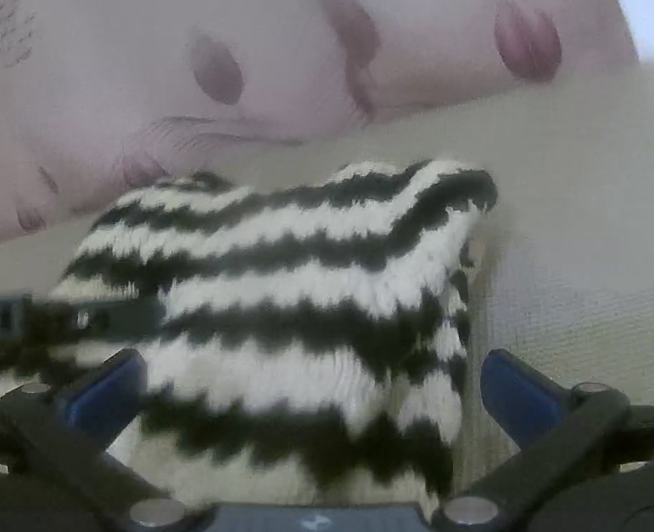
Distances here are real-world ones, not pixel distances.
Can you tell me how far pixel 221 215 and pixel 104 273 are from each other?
6.4cm

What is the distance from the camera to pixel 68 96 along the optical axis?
524 millimetres

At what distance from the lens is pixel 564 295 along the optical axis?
0.654ft

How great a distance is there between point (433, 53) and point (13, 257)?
562 millimetres

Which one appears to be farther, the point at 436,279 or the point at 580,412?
the point at 436,279

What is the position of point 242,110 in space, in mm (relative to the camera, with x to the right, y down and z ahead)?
(-83, -153, 512)

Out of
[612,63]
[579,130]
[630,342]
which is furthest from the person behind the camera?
[612,63]

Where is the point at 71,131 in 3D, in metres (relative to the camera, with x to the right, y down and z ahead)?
(-0.291, -0.150, 0.551)

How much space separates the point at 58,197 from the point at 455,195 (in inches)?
22.85

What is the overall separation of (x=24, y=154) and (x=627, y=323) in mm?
671

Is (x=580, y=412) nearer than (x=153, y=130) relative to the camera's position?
Yes

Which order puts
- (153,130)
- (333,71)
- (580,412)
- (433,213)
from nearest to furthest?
(580,412), (433,213), (333,71), (153,130)

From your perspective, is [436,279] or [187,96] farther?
[187,96]

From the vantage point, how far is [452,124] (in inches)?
16.03

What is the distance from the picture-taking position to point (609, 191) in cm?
24.7

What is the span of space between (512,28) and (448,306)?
0.318 m

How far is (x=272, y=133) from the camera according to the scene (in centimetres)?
51.8

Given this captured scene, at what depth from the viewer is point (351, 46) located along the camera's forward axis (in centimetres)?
43.2

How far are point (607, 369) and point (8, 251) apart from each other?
72.4 centimetres

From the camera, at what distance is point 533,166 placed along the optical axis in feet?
0.986

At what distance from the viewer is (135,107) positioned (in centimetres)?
53.1

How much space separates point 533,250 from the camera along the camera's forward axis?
234 mm

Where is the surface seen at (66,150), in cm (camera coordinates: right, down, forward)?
(-30.4, -13.1, 56.6)
